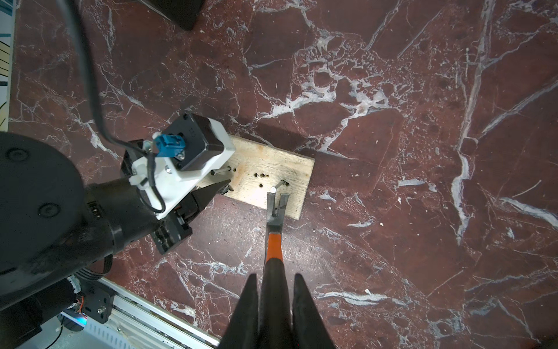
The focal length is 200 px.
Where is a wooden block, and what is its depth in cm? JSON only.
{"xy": [258, 159], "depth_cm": 26.7}
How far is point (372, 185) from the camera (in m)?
0.279
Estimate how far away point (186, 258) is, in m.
0.355
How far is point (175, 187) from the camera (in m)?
0.156
